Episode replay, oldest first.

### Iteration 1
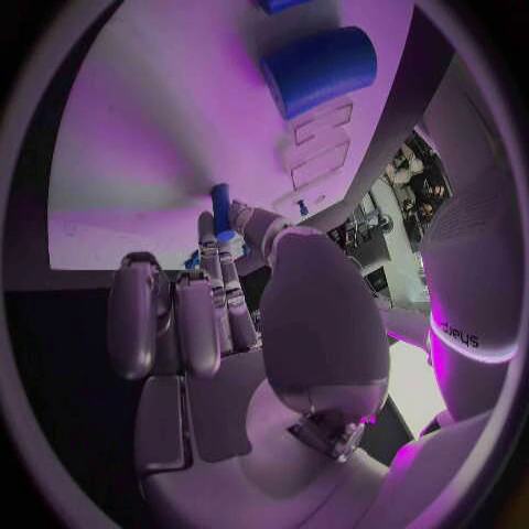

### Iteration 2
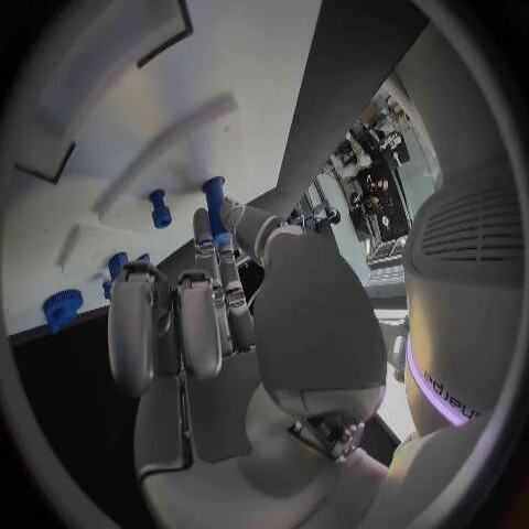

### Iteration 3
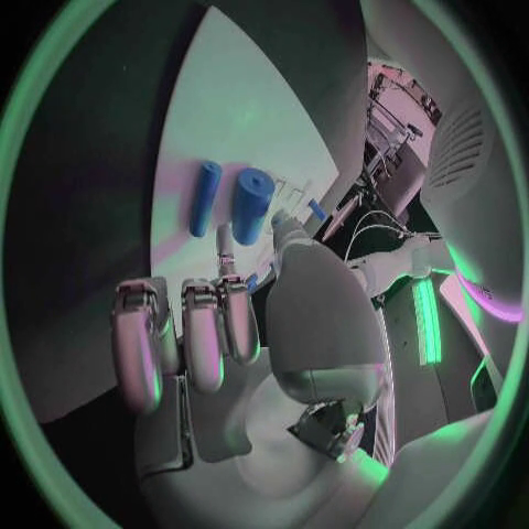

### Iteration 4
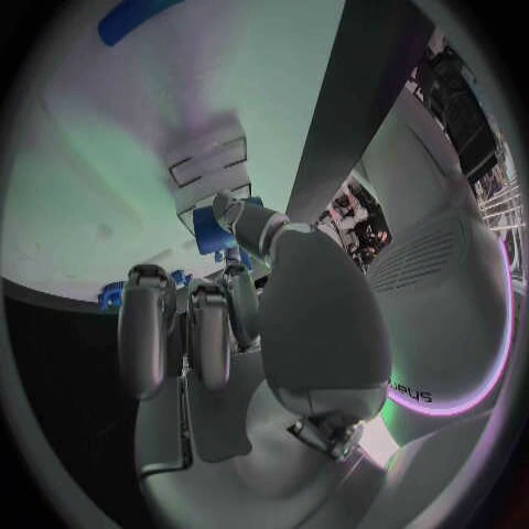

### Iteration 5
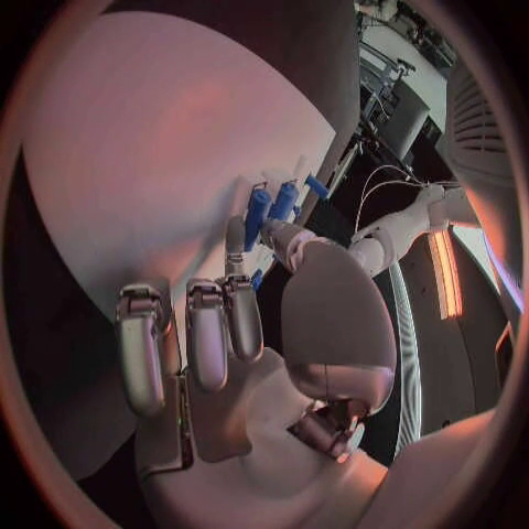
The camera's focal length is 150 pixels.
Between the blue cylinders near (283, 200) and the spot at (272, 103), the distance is 6.9cm.
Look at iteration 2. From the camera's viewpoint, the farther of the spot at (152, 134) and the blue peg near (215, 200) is the blue peg near (215, 200).
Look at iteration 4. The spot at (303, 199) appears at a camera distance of 23.3cm.
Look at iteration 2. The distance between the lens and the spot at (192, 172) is 9.8cm.
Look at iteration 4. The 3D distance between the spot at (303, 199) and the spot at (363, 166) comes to 17.8cm.
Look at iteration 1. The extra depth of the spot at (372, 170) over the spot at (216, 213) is 12.1cm.
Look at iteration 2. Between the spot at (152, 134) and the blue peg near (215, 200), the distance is 6.9cm.
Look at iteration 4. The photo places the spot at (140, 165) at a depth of 7.5cm.
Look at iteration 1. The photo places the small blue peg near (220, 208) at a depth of 12.0cm.
